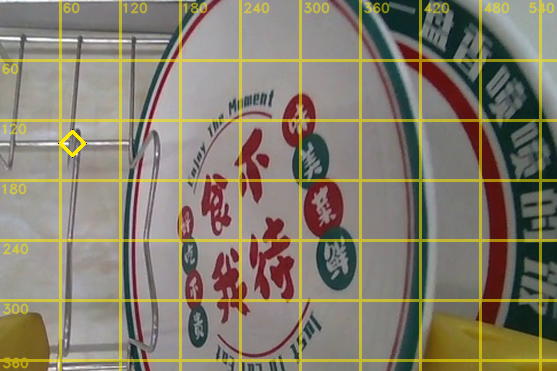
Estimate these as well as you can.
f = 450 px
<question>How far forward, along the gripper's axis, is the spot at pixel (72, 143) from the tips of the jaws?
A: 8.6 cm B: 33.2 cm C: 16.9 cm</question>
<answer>C: 16.9 cm</answer>
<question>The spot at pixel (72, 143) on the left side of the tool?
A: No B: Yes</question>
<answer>B: Yes</answer>
